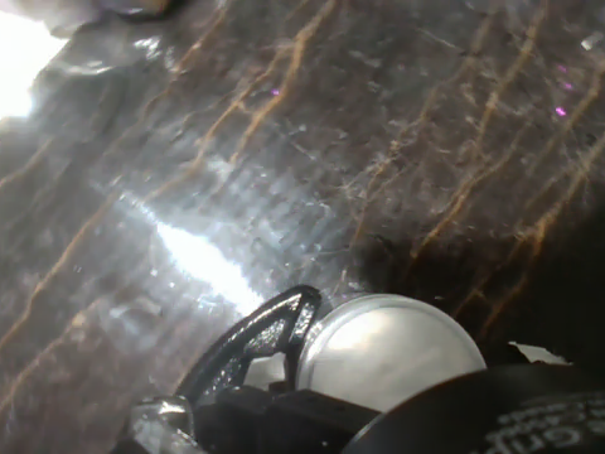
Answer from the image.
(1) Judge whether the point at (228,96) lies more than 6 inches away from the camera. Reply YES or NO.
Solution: YES
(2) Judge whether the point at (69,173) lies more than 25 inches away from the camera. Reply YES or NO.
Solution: NO
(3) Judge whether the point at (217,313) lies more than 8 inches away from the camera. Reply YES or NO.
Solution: YES
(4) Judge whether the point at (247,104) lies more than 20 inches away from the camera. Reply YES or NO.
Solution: NO
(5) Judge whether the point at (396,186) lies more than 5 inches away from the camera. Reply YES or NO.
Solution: YES
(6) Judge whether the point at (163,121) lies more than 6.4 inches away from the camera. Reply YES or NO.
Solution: YES
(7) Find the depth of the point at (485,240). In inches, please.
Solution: 11.0
